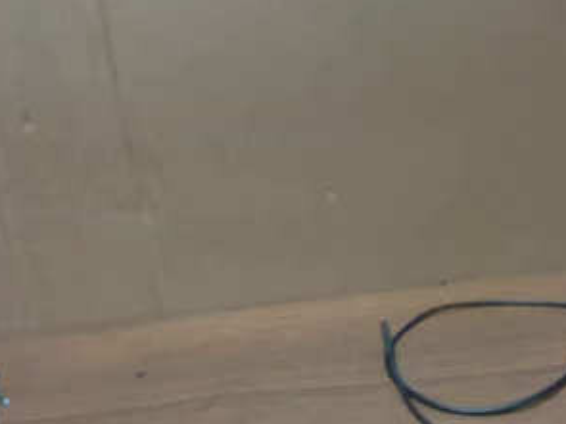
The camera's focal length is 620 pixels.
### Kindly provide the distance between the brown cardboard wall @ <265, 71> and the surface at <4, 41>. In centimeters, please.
25.3 cm

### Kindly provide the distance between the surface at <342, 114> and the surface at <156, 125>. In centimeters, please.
18.2 cm

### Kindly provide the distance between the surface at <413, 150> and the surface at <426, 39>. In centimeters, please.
10.6 cm

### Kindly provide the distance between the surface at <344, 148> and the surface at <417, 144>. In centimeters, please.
7.1 cm

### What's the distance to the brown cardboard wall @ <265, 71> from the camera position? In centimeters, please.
59.1 cm

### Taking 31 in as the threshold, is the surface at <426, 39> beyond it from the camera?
no

